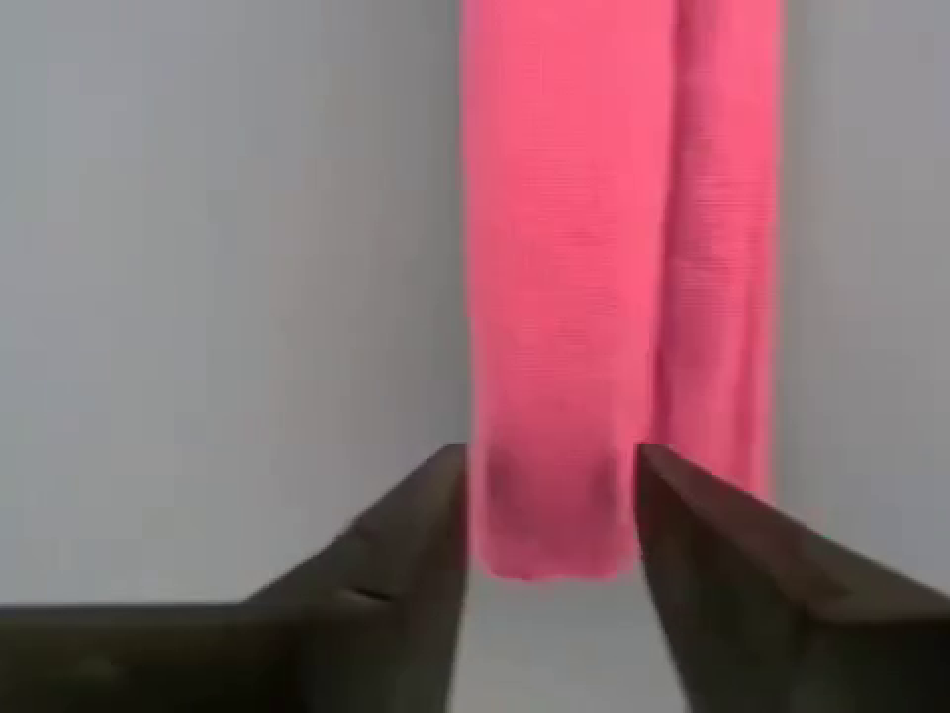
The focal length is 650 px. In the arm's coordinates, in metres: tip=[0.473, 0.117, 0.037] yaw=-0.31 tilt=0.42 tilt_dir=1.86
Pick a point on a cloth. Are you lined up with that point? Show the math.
Cloth: pixel (620, 88)
Where the gripper would land: (560, 463)
Gap right in the picture: about 0.011 m
Gap up in the picture: about 0.065 m
Picture right, in the arm's axes = (cos(yaw), sin(yaw)) = (cos(-0.31), sin(-0.31)) = (0.952, -0.305)
Picture up, in the arm's axes = (-sin(yaw), cos(yaw)) = (0.305, 0.952)
Move = gap right * picture right + gap up * picture up = 0.011 * (0.952, -0.305) + 0.065 * (0.305, 0.952) = (0.030, 0.059) m
New position = tip + move = (0.473, 0.117) + (0.030, 0.059) = (0.503, 0.176) m
Length of the move = sqrt(0.030^2 + 0.059^2) = 0.066 m
Lined up (within 0.02 m)? 0.066 >= 0.02, so no
